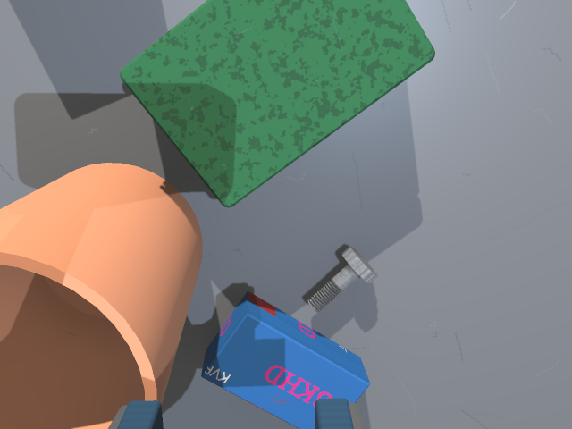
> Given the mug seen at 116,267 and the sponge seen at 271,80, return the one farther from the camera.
The sponge.
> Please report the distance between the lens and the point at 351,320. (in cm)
25 cm.
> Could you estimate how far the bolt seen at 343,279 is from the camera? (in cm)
22 cm.
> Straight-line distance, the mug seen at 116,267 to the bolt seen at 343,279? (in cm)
12 cm.
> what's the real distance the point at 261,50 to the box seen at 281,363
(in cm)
14 cm.
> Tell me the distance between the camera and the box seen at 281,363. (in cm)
22 cm.
